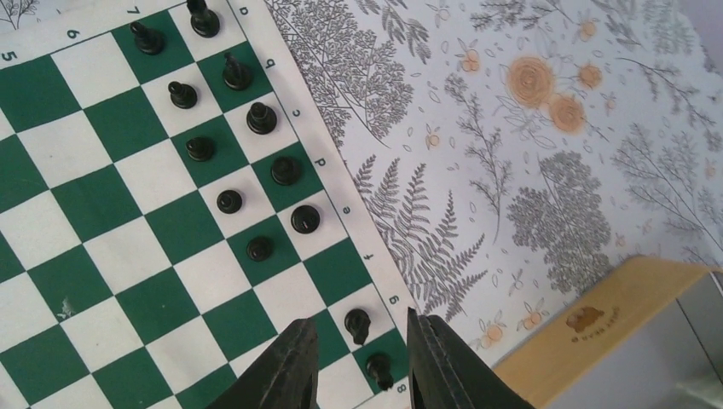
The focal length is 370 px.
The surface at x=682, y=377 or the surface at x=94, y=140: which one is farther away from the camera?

The surface at x=682, y=377

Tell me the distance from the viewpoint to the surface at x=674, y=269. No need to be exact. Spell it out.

Twenty-seven centimetres

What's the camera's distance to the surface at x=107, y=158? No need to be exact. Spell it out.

Twenty-three centimetres

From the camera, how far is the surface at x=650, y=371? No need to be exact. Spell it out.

Thirty-one centimetres

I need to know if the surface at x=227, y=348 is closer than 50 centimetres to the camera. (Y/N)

Y

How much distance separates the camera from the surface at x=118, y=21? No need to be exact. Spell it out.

Twenty-three centimetres

